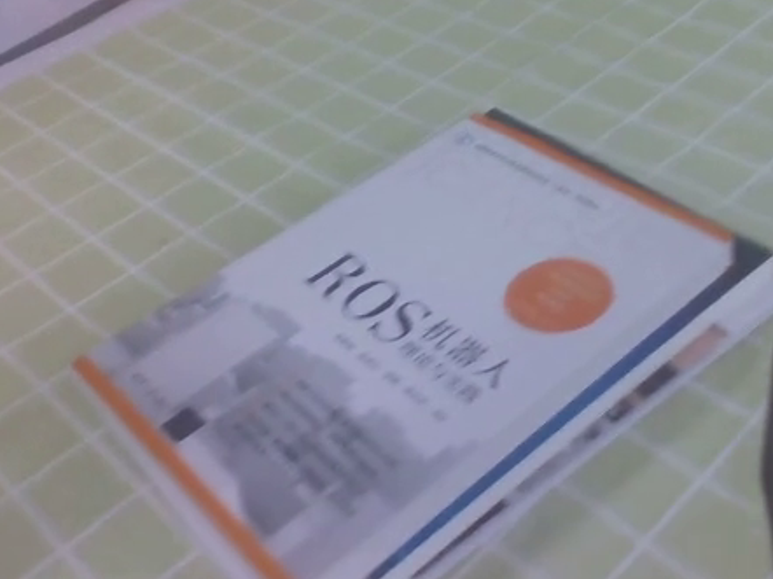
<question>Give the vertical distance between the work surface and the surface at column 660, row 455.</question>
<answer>Its height is 0mm.</answer>
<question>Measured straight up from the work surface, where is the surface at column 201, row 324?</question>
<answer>Its height is 37mm.</answer>
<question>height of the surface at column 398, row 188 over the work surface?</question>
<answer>Its height is 36mm.</answer>
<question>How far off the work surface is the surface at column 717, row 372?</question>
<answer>It's 0mm up.</answer>
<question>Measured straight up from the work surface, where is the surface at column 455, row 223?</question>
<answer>Its height is 36mm.</answer>
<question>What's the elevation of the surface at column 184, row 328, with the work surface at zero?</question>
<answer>Its height is 37mm.</answer>
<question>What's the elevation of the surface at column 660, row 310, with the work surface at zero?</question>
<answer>Its height is 30mm.</answer>
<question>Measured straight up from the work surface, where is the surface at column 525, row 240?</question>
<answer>It's 36mm up.</answer>
